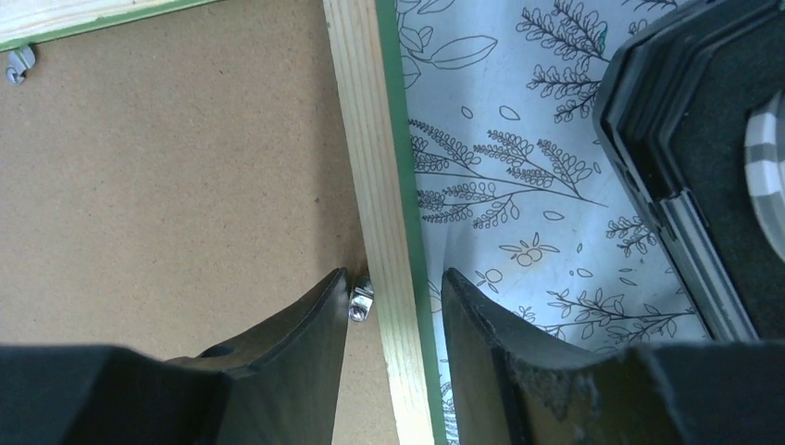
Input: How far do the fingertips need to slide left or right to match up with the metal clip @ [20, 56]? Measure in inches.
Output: 6.0in to the left
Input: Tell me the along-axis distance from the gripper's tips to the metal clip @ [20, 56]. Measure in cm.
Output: 7.5cm
